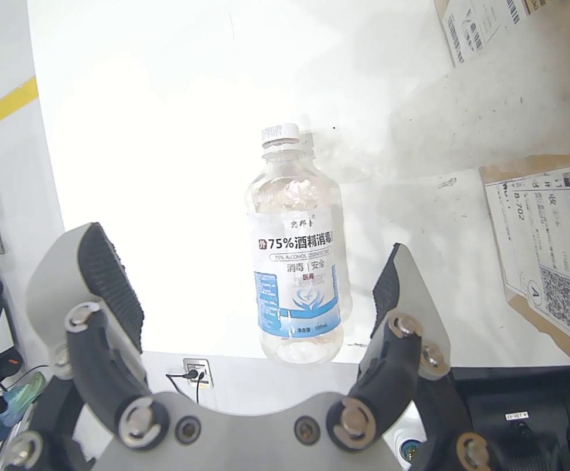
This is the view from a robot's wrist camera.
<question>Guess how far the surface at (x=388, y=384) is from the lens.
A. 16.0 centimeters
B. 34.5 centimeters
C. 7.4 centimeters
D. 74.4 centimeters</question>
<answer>C.</answer>
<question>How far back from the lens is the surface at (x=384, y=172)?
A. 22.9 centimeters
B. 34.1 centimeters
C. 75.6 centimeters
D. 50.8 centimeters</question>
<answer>A.</answer>
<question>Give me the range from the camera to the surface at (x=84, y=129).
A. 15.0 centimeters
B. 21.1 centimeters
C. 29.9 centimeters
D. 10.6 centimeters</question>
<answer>C.</answer>
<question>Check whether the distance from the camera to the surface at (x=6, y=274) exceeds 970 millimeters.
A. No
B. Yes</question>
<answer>B.</answer>
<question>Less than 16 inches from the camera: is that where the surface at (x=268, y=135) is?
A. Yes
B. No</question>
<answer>A.</answer>
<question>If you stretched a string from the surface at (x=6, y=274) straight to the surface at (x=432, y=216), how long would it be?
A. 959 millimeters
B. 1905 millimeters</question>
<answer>B.</answer>
